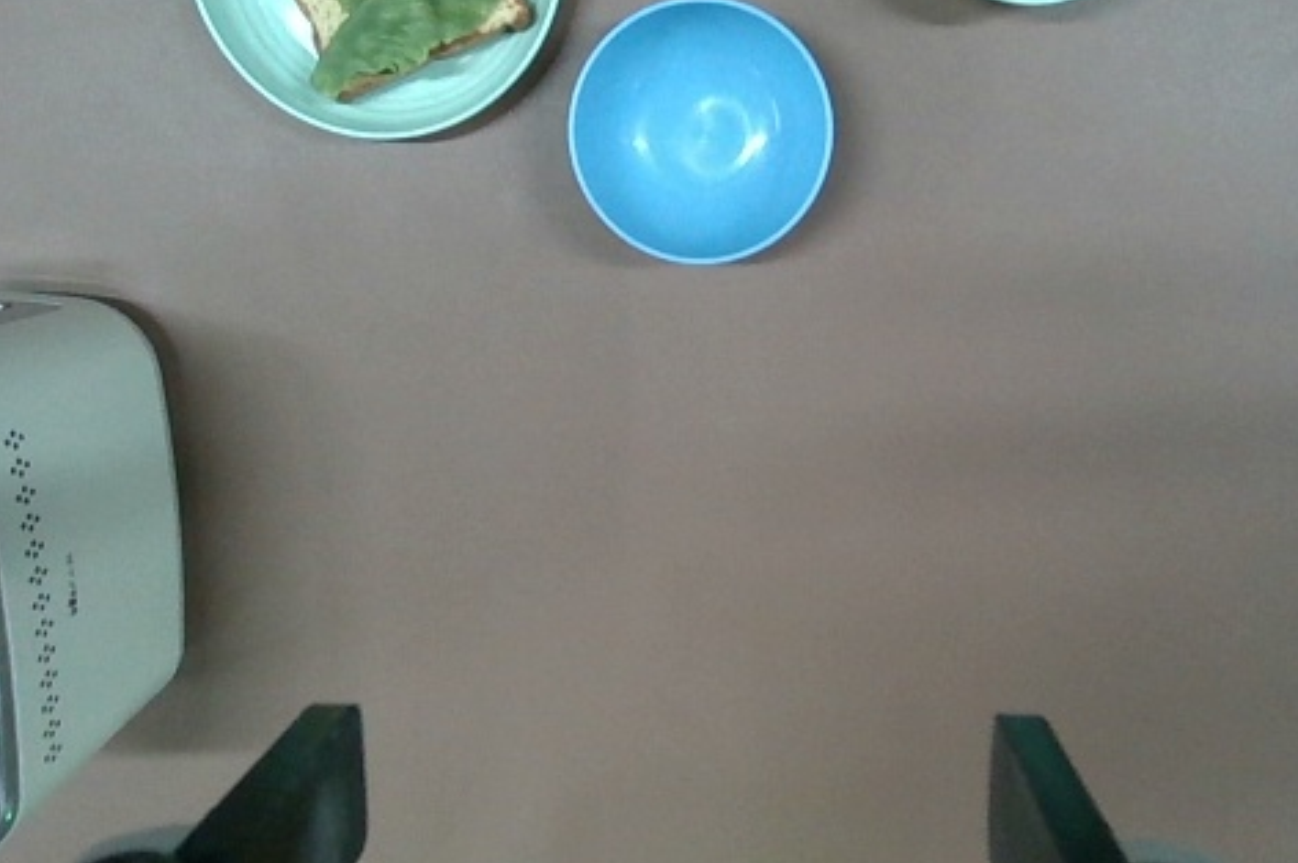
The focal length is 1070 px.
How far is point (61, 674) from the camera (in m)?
0.516
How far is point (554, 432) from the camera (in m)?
0.633
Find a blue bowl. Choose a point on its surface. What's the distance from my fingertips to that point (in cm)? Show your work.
Where the fingertips would meet: at (678, 771), depth ≈ 16.4 cm
Blue bowl: at (702, 116), depth ≈ 58.4 cm
Ahead = object depth - fingertip depth = 58.4 - 16.4 = 42.0 cm
Right of the fingertips ≈ -1.3 cm
Down from the fingertips ≈ -20.0 cm
Distance = √(ahead² + right² + down²) = √(42.0² + (-1.3)² + (-20.0)²) = 46.5 cm
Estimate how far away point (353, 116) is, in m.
0.577
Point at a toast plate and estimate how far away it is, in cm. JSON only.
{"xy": [257, 26], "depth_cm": 57.2}
